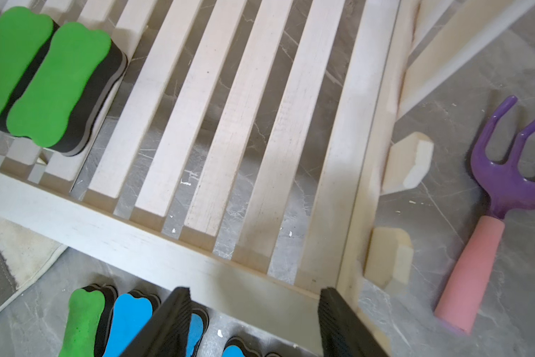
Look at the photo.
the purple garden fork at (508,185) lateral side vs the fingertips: right
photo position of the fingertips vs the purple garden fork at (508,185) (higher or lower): lower
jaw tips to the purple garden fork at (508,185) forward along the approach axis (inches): 6
